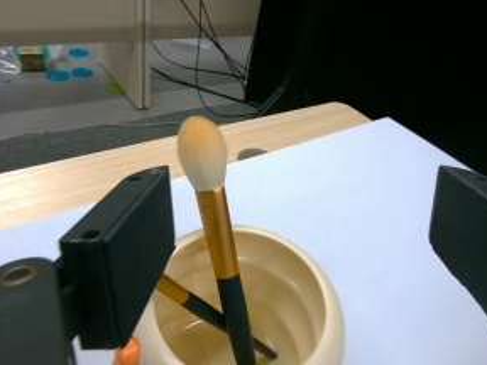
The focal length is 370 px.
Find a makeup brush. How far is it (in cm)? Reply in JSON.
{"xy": [200, 141], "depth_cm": 17.0}
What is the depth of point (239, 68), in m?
1.969
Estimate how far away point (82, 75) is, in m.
1.787
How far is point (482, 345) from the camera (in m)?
0.283
